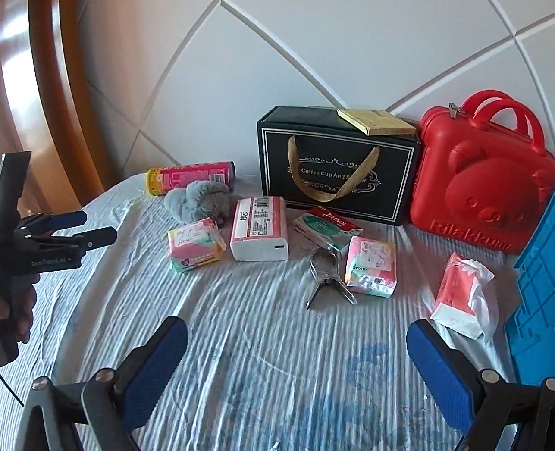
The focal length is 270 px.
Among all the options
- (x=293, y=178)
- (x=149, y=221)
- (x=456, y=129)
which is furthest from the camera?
(x=149, y=221)

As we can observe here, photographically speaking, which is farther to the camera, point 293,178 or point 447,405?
point 293,178

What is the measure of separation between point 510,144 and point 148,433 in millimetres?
667

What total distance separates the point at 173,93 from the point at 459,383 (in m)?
0.71

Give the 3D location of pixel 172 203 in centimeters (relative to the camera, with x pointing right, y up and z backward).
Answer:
(-21.5, 4.7, -51.3)

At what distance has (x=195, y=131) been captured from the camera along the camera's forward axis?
0.62m

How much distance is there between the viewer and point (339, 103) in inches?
19.38

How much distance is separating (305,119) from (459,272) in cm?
35.1

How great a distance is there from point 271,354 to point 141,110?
68.0 cm

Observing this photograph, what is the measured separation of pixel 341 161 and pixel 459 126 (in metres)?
0.21

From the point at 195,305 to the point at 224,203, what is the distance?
7.93 inches

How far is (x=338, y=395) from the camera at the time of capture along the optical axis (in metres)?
0.27

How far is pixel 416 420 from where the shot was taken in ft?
0.73

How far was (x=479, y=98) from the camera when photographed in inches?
12.90

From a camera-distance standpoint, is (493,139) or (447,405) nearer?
(447,405)

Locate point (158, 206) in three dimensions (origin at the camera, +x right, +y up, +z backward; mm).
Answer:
(-277, 48, -578)

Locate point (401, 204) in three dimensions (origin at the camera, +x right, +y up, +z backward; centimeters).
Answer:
(22.8, 4.1, -45.2)

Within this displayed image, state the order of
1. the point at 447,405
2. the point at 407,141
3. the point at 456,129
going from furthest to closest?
the point at 407,141, the point at 456,129, the point at 447,405

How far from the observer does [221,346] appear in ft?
1.07

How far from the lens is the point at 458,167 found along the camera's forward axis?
339mm

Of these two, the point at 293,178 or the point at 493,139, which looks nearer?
the point at 493,139

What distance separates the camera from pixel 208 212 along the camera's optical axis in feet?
1.55

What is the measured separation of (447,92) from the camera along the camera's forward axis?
0.40 metres
